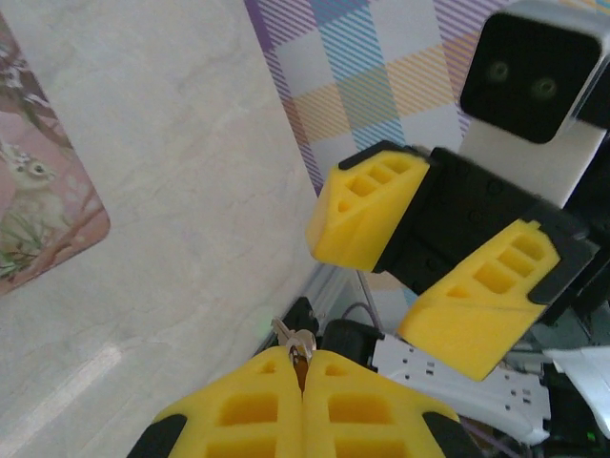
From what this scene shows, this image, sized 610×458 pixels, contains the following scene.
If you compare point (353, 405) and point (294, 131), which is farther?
point (294, 131)

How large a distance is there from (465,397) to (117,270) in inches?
15.36

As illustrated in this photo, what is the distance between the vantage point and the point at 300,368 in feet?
0.261

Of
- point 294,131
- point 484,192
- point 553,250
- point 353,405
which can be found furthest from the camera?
point 294,131

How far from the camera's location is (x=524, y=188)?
0.535ft

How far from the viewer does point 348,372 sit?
0.077 m

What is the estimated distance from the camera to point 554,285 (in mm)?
115

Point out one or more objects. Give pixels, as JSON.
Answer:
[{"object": "key", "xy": [295, 342]}]

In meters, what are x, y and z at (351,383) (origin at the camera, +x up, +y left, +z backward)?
(-0.030, -0.010, -0.073)

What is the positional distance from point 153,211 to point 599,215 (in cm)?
37.4

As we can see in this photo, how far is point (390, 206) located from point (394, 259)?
5.0cm

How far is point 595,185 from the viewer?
0.631ft

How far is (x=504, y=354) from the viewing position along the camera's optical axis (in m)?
0.113

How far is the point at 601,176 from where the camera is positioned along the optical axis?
0.191 m

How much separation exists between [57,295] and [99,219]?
0.331ft

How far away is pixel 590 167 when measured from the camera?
0.640 ft

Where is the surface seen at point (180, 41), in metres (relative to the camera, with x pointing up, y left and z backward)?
(0.231, 0.145, -0.454)

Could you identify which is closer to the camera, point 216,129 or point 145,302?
point 145,302
